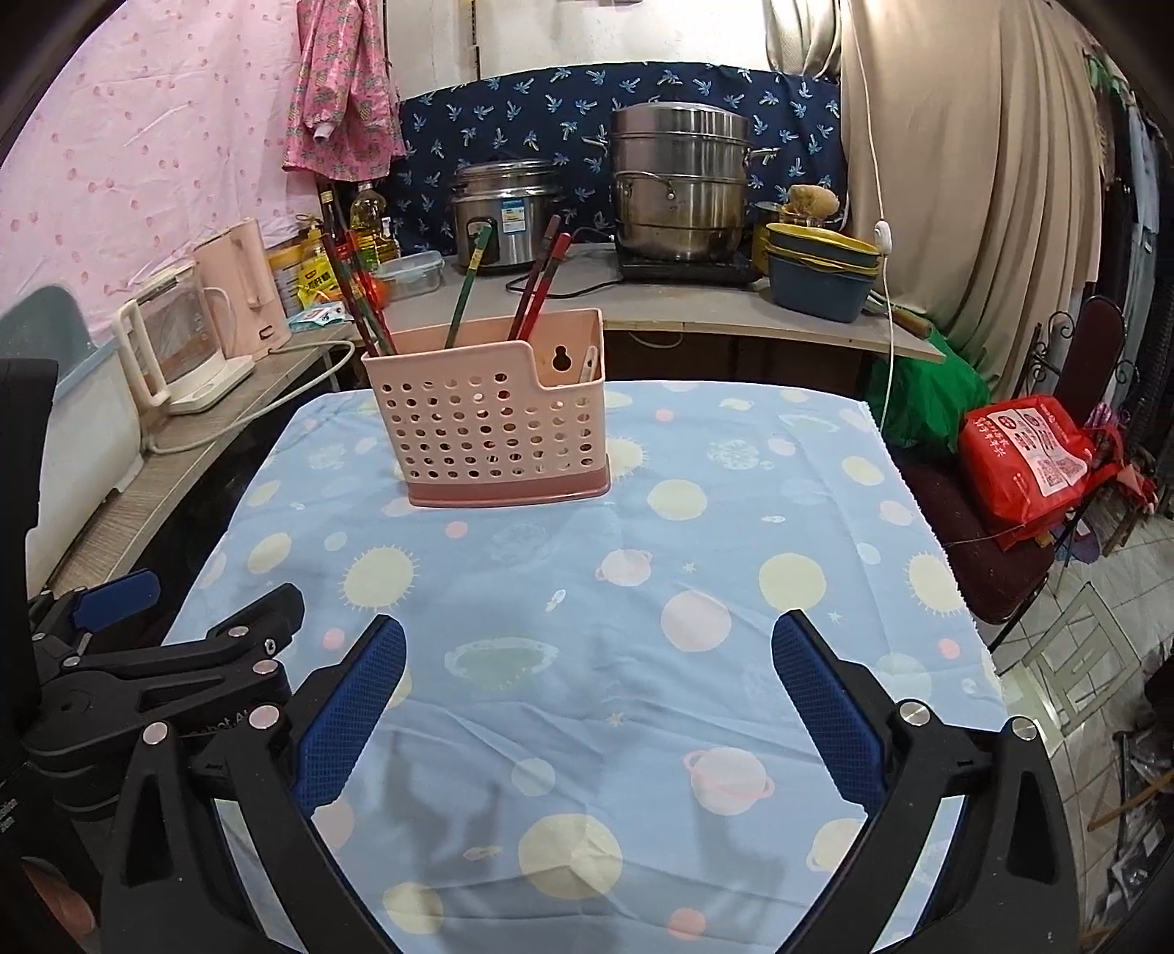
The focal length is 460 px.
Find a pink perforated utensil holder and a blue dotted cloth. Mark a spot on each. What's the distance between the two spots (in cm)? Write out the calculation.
Pink perforated utensil holder: pixel (491, 422), depth ≈ 34.1 cm
Blue dotted cloth: pixel (588, 763), depth ≈ 22.1 cm
Difference in the image plane ≈ 21.8 cm
Depth difference = 34.1 - 22.1 = 12.0 cm
Total distance = √(difference in the image plane² + depth difference²) = √(21.8² + 12.0²) = 24.9 cm
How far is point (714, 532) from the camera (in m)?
0.351
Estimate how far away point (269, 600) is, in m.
0.131
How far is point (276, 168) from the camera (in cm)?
71.6
